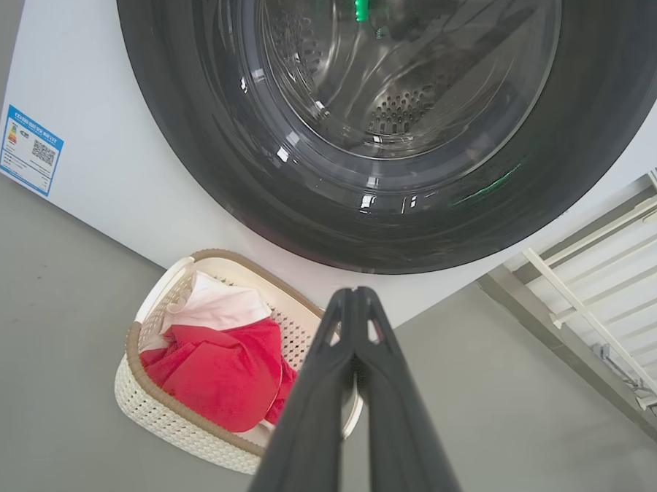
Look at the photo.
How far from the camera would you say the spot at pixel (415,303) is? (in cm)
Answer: approximately 54.4 cm
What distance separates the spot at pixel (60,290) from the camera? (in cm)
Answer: approximately 47.5 cm
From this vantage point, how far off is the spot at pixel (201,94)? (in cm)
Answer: approximately 35.0 cm
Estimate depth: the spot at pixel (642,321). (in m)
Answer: approximately 1.530 m
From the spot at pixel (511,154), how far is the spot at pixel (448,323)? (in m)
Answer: approximately 0.852 m
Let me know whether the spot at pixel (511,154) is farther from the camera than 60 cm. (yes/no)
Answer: no
